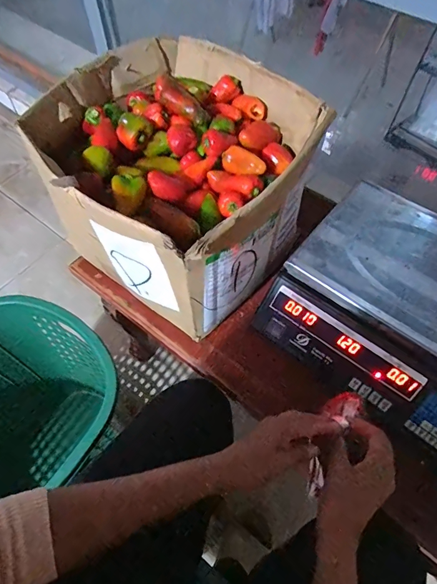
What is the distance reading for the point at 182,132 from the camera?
1.920 feet

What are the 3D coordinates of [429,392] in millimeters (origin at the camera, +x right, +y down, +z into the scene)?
(289, 137, 530)

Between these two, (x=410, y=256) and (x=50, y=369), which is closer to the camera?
(x=410, y=256)

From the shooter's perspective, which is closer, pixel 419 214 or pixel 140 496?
pixel 140 496

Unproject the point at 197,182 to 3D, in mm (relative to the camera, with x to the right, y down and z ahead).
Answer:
(-31, -162, 575)

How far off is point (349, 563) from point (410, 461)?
0.675 feet

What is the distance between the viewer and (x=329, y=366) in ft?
1.91

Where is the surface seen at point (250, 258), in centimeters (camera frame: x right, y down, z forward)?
(4.5, -4.8, 55.4)

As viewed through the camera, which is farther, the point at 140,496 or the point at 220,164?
the point at 220,164

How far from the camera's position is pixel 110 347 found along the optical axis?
109.9 cm

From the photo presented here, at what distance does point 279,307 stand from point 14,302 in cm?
46.8

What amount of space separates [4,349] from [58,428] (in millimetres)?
308

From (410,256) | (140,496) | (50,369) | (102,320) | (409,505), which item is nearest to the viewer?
(140,496)

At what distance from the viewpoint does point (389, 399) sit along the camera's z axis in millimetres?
551

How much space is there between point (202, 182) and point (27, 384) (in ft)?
2.03

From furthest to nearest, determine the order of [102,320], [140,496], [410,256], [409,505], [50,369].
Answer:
[102,320] → [50,369] → [410,256] → [409,505] → [140,496]

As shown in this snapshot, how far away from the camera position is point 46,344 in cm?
81.7

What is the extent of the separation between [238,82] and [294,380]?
0.50 metres

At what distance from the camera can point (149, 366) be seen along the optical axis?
106.5cm

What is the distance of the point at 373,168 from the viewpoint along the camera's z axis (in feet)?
7.40

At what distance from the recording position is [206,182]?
23.09 inches

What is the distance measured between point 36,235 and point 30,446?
68.9 cm

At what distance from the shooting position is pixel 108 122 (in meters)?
0.60
